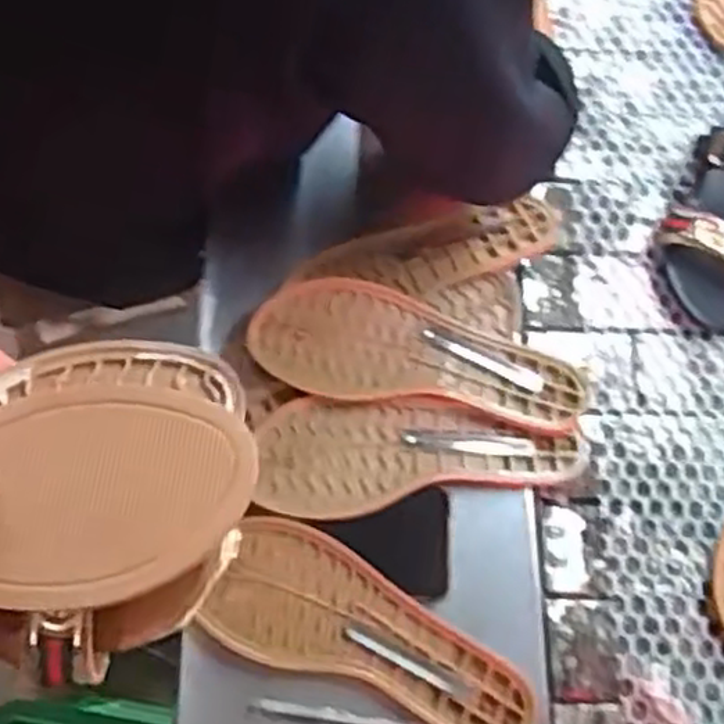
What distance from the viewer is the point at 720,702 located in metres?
0.65

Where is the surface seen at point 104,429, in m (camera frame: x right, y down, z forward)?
(-0.114, 0.029, 0.403)

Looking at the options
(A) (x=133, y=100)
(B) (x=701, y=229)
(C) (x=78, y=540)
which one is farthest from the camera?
(B) (x=701, y=229)

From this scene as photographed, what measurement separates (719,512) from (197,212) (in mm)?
452

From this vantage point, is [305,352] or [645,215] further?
[645,215]

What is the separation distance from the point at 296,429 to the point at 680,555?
0.949ft

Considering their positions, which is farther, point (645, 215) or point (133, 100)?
point (645, 215)

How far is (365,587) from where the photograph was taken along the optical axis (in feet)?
2.02

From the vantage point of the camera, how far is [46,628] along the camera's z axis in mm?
392

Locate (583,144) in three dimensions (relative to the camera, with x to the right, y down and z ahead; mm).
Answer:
(188, -186, 778)

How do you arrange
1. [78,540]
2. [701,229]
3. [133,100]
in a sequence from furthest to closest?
[701,229] → [133,100] → [78,540]

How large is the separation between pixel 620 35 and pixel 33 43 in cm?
51.1

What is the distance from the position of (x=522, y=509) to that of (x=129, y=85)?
0.41 meters

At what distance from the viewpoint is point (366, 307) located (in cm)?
66.1

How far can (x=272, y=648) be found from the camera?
60.9 centimetres

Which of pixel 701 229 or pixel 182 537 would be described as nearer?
pixel 182 537

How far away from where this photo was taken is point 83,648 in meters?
0.40

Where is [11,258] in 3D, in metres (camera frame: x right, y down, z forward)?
(-0.331, -0.098, 0.843)

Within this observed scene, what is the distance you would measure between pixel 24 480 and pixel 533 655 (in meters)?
0.40

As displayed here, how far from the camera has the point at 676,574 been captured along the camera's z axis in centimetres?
67.9

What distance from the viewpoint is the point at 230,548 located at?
1.344ft

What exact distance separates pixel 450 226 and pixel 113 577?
16.55 inches

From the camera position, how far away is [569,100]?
0.64 metres
